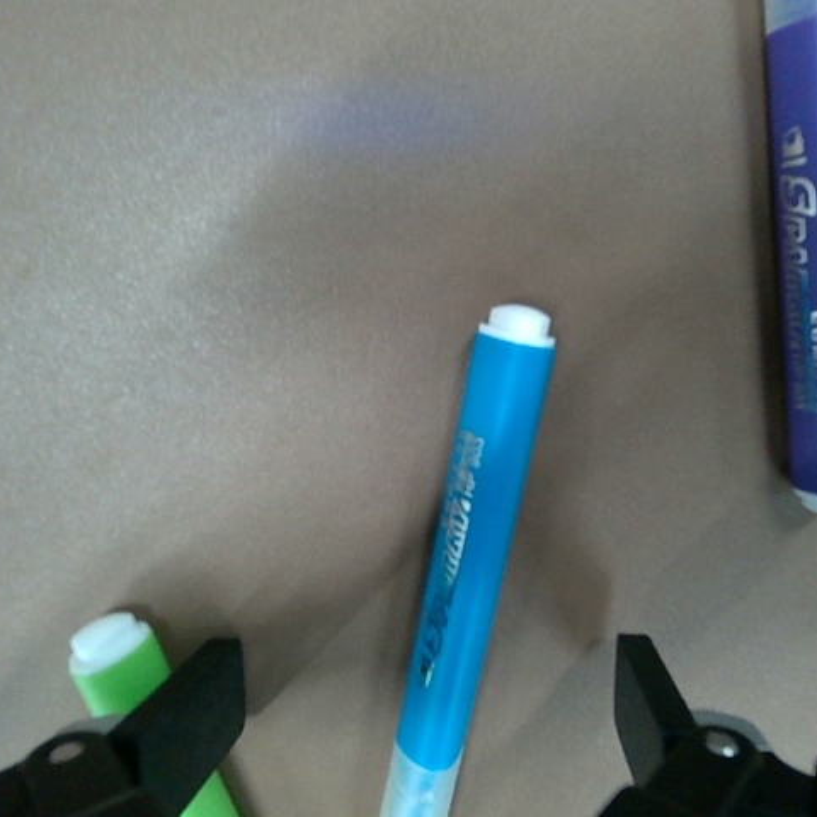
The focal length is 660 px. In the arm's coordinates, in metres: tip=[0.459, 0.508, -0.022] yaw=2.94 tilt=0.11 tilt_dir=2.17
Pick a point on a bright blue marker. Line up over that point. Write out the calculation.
Bright blue marker: at (472, 571)
Going straight down, the gripper lands at: (435, 650)
Error right in the picture ≈ 0.008 m
Error up in the picture ≈ 0.032 m
Picture right, in the arm's axes = (cos(yaw), sin(yaw)) = (cos(2.94), sin(2.94)) = (-0.980, 0.200)
Picture up, in the arm's axes = (-sin(yaw), cos(yaw)) = (-0.200, -0.980)
Move = error right * picture right + error up * picture up = 0.008 * (-0.980, 0.200) + 0.032 * (-0.200, -0.980) = (-0.014, -0.030) m
Goal = tip + move = (0.459, 0.508) + (-0.014, -0.030) = (0.445, 0.478) m
Distance to move = sqrt((-0.014)^2 + (-0.030)^2) = 0.033 m
Lined up before the move (within 0.02 m)? 0.033 >= 0.02, so no
